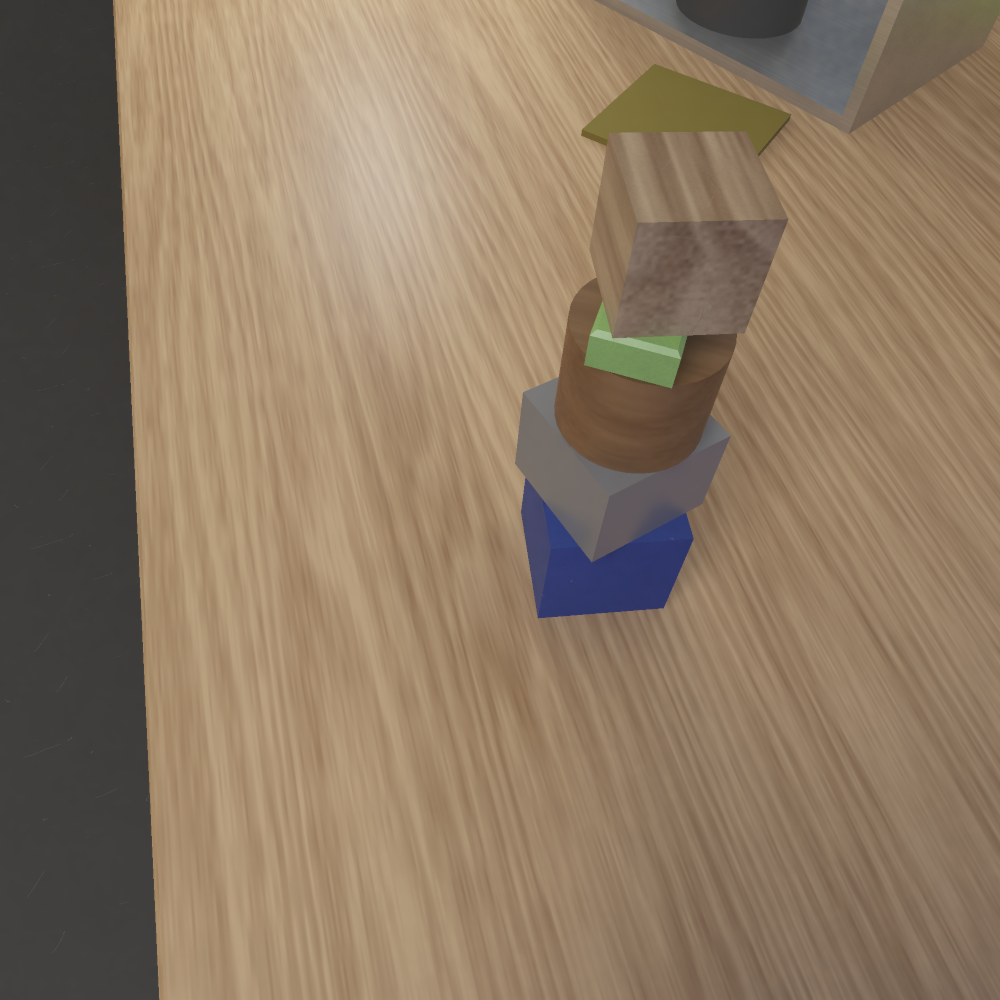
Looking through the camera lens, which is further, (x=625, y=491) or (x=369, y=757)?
(x=369, y=757)

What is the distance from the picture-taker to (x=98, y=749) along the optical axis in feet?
3.051

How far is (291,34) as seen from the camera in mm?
602

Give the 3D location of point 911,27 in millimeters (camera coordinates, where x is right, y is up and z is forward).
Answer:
(252, 290, 531)

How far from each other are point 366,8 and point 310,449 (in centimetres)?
41.0

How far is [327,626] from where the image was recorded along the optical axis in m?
0.341

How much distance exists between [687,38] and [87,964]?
37.19 inches

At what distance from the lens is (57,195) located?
146.9cm

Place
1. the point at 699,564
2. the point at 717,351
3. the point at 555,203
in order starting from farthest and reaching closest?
the point at 555,203, the point at 699,564, the point at 717,351

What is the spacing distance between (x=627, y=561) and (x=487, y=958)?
0.140 m

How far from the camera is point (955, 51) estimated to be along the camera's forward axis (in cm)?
61.1

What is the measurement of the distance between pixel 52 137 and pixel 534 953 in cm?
172.2

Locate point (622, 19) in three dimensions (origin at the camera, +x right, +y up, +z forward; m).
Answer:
(0.091, 0.355, 0.641)

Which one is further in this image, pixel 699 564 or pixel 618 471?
pixel 699 564

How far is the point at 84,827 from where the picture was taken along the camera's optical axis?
2.898 feet

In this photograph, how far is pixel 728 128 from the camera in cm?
55.5

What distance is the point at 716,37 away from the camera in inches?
24.21
